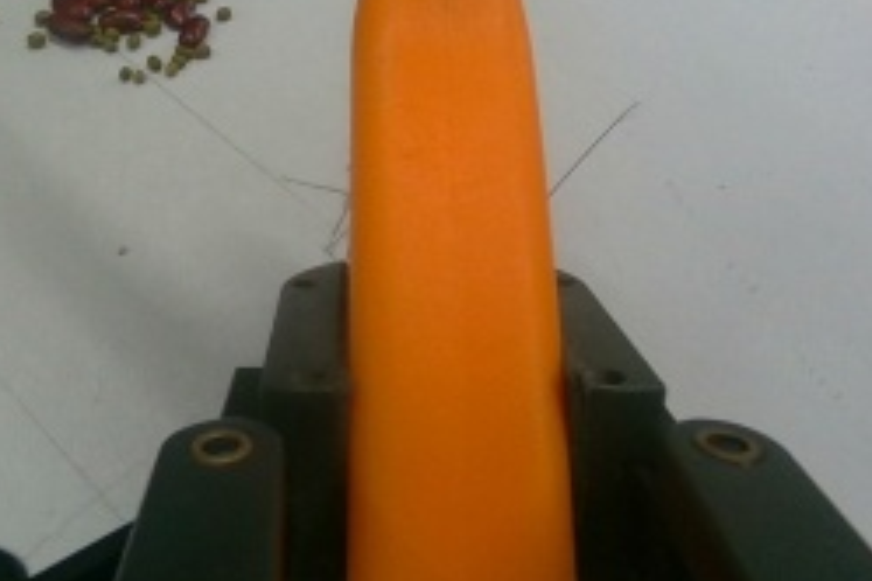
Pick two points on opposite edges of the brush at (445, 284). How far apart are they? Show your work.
True span ≈ 2.3 cm
Endpoints: (352, 287), (555, 281)
Span in the image = √((555 − 352)² + (287 − 281)²) = 203 px
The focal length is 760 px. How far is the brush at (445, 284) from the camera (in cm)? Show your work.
Distance from the camera = focal length × true span / span in the image = 760 × 2.3 / 203 = 8.6 cm
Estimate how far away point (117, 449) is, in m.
0.179
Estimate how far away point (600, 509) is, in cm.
7.8
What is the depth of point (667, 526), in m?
0.069
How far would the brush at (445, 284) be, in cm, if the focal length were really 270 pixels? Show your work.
Distance from the camera = focal length × true span / span in the image = 270 × 2.3 / 203 = 3.1 cm
